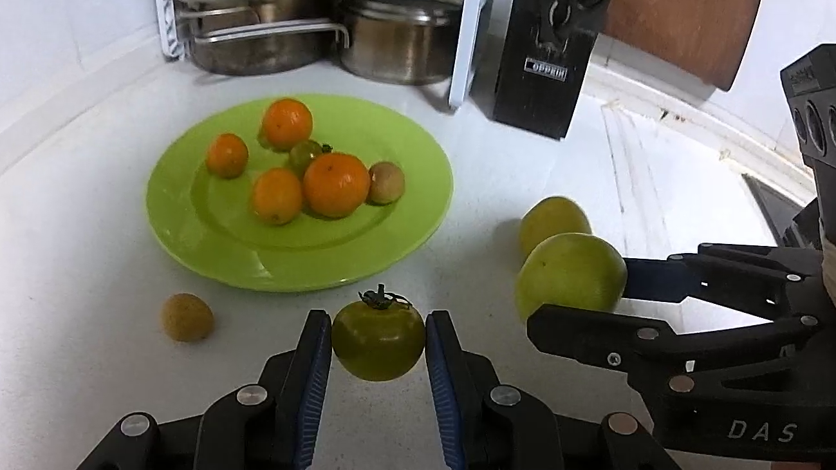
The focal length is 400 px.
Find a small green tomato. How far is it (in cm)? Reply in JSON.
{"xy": [378, 342], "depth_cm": 11.2}
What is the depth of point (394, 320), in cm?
11.6
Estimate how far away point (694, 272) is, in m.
0.13
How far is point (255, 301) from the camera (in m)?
0.21
